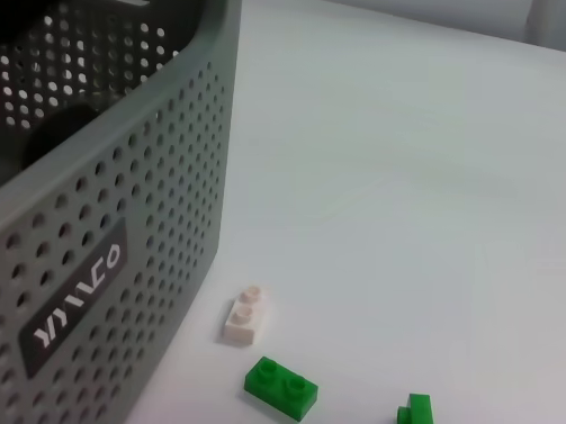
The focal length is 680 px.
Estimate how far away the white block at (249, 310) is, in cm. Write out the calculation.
Real size ≈ 3.1 cm
Edges: (236, 343), (258, 288)
Size in the image = √((258 - 236)² + (343 - 288)²) = 59 px
Depth = focal length · real size / size in the image = 680 · 3.1 / 59 = 35.7 cm
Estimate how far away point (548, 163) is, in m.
0.540
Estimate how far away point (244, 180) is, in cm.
47.1
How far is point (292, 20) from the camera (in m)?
0.743
